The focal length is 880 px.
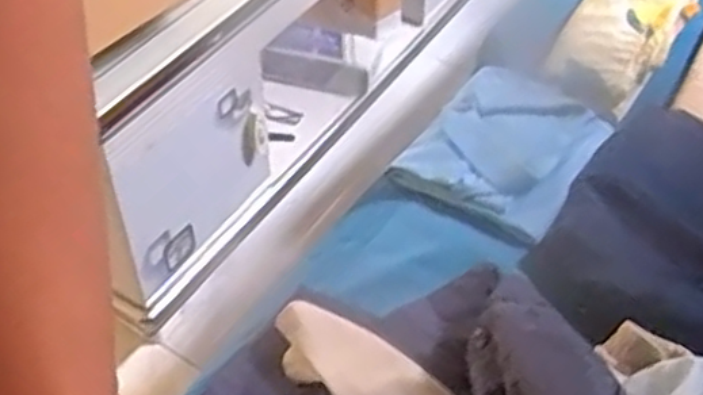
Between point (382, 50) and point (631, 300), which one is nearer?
point (631, 300)

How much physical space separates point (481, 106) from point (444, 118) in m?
0.044

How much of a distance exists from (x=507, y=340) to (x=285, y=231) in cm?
84.2

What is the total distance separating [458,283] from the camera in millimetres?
863

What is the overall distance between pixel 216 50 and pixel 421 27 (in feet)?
2.191

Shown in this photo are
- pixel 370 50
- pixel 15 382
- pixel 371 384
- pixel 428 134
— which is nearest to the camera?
pixel 15 382

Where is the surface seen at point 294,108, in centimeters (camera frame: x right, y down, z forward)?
(-9.5, -15.0, 148.5)

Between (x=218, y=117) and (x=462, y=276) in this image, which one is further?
(x=218, y=117)

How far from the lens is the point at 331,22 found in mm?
1651

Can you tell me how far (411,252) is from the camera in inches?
34.80

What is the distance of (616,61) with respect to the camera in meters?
1.116

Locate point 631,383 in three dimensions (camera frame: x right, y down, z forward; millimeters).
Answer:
(221, 146, 689)

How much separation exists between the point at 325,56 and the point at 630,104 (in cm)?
67.9

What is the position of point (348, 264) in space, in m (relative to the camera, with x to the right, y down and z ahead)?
(-0.002, 0.066, 0.881)

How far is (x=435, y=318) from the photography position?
0.833 meters

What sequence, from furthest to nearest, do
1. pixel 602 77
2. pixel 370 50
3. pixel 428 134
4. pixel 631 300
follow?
pixel 370 50, pixel 602 77, pixel 428 134, pixel 631 300

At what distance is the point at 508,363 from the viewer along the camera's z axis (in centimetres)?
70.5

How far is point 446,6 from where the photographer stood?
5.738 feet

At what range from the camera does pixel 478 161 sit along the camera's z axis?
94.3cm

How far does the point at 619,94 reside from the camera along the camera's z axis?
3.546 feet

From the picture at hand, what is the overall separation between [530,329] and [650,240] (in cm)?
25.3

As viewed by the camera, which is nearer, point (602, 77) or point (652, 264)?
point (652, 264)

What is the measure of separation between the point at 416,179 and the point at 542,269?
6.39 inches
